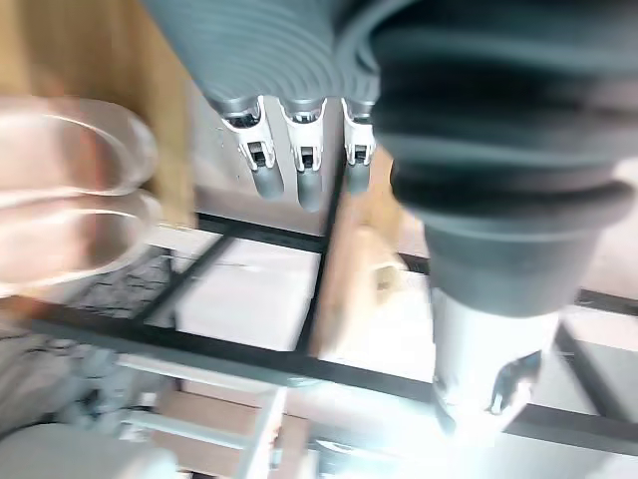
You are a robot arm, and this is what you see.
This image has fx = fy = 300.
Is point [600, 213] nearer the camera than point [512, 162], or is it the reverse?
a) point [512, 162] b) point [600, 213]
a
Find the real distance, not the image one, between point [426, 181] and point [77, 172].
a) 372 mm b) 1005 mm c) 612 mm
a
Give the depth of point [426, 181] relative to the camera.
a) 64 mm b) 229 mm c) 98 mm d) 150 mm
a
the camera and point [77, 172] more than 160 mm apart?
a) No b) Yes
b
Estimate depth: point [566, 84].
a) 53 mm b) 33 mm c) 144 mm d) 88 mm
a
